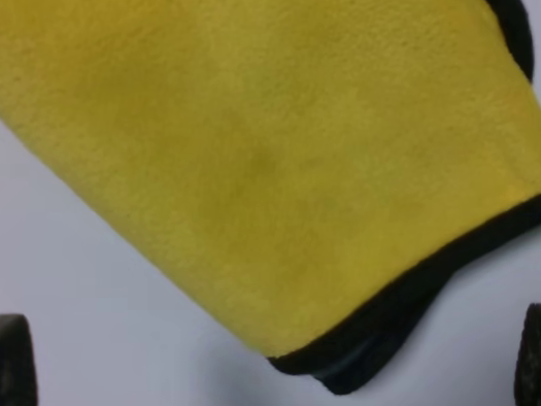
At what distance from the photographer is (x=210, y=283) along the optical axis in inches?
7.31

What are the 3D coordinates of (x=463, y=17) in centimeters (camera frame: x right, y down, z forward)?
(5.5, -5.3, 18.0)

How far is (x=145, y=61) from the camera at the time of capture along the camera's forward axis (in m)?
0.178

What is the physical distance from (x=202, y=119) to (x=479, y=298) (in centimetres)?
12.0

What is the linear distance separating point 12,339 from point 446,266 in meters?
0.136

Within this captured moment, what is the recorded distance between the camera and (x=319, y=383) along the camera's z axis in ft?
0.756

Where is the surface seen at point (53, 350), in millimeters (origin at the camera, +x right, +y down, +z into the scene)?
(-76, 51, 219)

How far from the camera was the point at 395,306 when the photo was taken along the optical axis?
19.6 cm

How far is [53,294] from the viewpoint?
0.215 metres

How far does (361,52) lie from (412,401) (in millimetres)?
130

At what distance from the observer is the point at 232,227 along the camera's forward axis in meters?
0.186

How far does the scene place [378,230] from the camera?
19.8 centimetres

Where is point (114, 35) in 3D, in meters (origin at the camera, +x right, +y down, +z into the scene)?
(-0.043, -0.047, 0.175)

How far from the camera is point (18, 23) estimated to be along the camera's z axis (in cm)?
17.1

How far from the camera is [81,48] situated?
6.84 inches

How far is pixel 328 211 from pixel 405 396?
8.4 centimetres

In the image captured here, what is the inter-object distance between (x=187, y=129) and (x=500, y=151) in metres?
0.093

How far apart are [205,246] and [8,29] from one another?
0.081 m

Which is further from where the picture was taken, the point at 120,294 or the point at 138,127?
the point at 120,294
